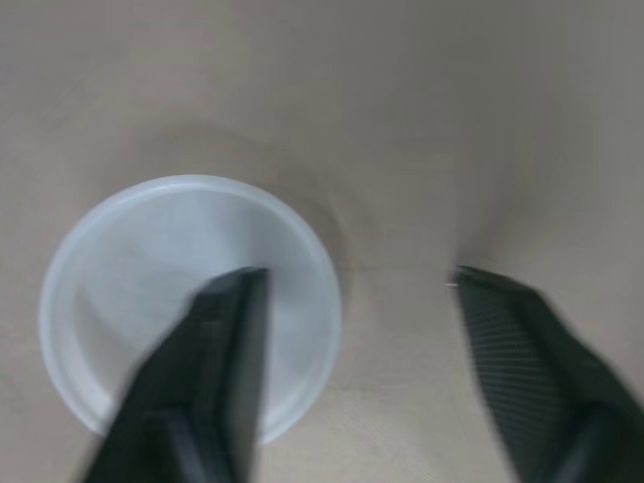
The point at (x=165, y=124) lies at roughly 3.6 inches from the camera.
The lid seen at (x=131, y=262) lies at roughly 3.8 inches from the camera.
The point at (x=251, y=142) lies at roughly 3.6 inches from the camera.
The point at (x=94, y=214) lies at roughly 3.7 inches from the camera.
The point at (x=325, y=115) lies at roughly 3.6 inches from the camera.
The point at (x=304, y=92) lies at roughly 3.6 inches from the camera.
